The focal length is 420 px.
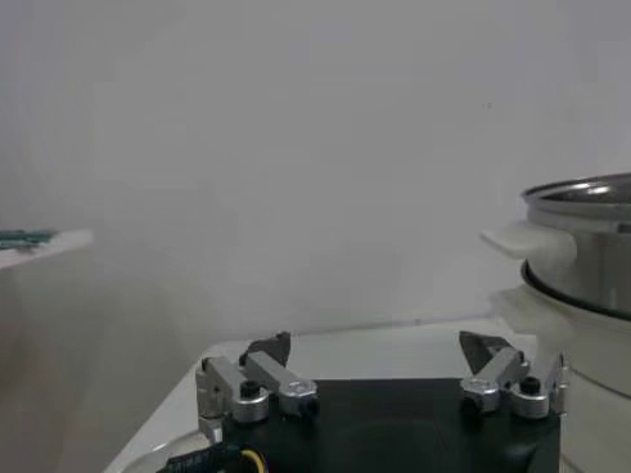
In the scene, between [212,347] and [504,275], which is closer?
[504,275]

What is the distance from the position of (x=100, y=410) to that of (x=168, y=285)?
0.273m

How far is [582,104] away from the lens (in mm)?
584

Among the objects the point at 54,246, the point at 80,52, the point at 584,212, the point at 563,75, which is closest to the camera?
the point at 584,212

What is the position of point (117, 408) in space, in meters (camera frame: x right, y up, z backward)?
(-0.347, -0.303, -0.772)

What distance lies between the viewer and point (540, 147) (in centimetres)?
60.3

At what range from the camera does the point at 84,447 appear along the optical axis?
2.614 feet

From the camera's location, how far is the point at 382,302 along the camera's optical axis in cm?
67.9

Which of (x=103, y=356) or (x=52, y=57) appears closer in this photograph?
(x=52, y=57)

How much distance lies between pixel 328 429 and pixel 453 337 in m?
0.503

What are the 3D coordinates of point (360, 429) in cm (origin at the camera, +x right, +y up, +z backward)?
(1.6, -6.9, -14.9)

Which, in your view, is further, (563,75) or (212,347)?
(212,347)

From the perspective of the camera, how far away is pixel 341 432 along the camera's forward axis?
0.149m

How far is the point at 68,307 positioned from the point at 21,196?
0.639ft

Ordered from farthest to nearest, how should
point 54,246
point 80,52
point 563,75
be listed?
point 80,52 → point 563,75 → point 54,246

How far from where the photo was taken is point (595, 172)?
59.9 centimetres

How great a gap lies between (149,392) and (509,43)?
80.9 centimetres

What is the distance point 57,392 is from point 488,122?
855 mm

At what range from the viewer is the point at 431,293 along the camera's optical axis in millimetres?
666

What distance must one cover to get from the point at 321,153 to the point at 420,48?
0.684 feet

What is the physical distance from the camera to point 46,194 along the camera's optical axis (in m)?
0.711

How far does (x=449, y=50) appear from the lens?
23.38 inches

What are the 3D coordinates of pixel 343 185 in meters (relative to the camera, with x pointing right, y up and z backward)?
(0.045, 0.078, -0.650)
